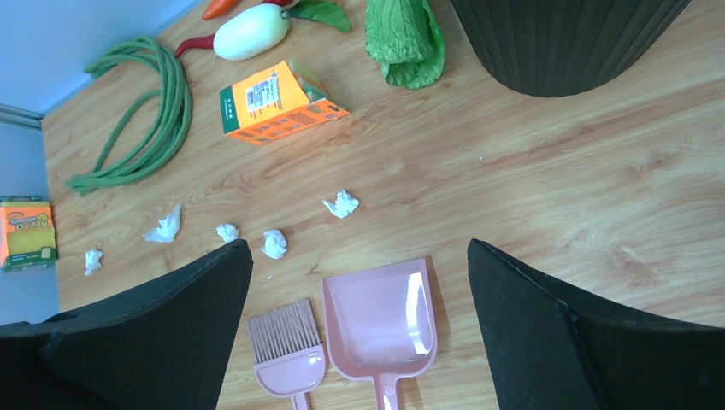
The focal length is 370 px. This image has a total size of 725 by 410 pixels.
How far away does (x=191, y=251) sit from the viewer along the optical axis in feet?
1.951

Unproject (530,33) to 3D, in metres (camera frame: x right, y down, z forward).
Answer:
(0.123, -0.122, 0.261)

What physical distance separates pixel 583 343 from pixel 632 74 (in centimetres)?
40.9

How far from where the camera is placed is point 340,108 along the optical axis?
46.8 centimetres

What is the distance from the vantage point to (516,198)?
0.402m

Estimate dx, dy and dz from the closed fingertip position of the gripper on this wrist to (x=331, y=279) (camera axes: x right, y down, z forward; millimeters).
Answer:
(-31, 84, 336)

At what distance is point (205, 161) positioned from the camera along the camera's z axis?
0.599m

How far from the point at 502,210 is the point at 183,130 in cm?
51.3

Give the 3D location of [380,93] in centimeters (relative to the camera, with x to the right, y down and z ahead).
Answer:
(2.8, -14.4, 48.0)

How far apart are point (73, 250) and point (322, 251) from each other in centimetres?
57.1

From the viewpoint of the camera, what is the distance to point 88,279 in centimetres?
70.0

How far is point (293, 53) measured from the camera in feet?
1.781

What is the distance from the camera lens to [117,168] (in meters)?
0.653

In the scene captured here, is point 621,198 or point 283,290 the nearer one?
point 621,198

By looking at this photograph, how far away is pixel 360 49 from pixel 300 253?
29.2cm

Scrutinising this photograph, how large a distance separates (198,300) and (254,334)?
1.533 ft

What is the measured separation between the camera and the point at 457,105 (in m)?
0.437

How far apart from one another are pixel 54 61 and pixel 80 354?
0.901 m

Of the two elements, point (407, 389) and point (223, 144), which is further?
point (223, 144)

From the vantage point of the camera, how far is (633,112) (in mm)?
364

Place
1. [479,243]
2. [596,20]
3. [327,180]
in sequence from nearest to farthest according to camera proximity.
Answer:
1. [479,243]
2. [596,20]
3. [327,180]

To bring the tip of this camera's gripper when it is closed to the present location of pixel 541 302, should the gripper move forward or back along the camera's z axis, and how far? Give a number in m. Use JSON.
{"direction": "back", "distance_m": 0.062}

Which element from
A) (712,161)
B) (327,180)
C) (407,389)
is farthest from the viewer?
(327,180)

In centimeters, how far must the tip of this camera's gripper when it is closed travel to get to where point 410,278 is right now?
30.9

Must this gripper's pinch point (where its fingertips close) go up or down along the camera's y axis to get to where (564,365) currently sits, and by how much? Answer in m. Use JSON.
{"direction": "down", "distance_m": 0.017}

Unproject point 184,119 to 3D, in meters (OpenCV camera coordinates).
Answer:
(-0.292, -0.140, 0.609)

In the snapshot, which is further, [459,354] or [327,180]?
[327,180]
